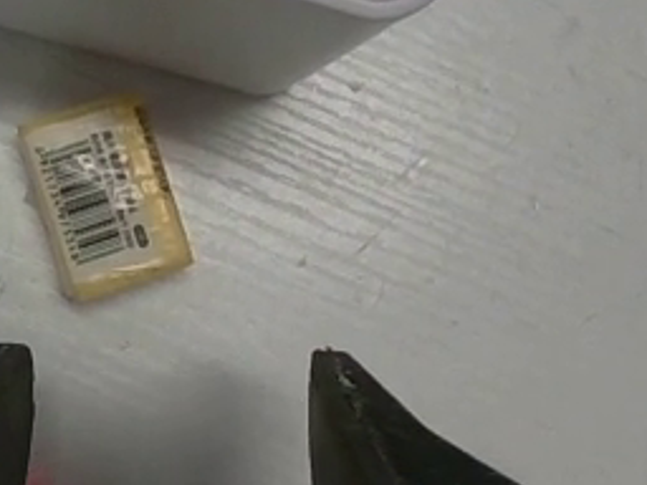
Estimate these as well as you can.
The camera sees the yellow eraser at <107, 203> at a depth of 16.7 cm.
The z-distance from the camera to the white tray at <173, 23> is 14.6 cm.
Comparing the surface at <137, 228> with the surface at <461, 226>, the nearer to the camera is the surface at <137, 228>.
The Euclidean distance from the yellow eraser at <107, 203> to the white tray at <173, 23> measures 3.7 cm.
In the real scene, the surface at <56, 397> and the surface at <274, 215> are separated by 5.3 cm, point to point.
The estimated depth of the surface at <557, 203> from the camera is 20.1 cm.
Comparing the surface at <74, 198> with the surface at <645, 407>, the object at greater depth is the surface at <645, 407>.
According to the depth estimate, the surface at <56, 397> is 17.7 cm from the camera.
